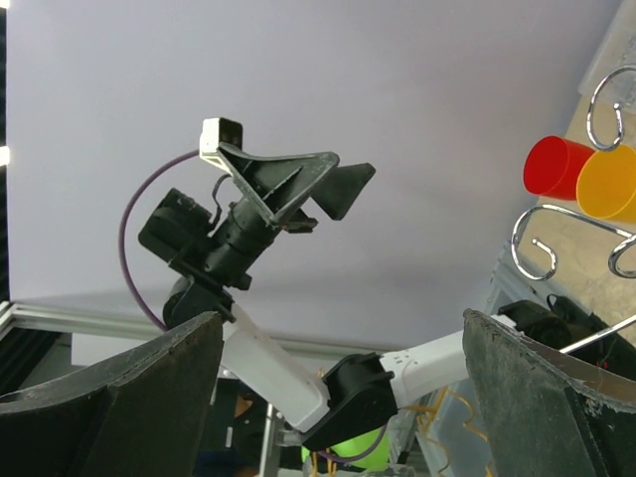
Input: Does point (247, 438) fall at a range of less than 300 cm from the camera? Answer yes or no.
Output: yes
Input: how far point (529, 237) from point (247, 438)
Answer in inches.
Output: about 37.8 in
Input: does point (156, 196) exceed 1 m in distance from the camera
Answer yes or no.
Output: no
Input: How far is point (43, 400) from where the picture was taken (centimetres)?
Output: about 7.1 cm
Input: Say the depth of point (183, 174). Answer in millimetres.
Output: about 759 mm
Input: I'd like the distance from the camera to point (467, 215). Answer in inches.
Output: about 32.9 in
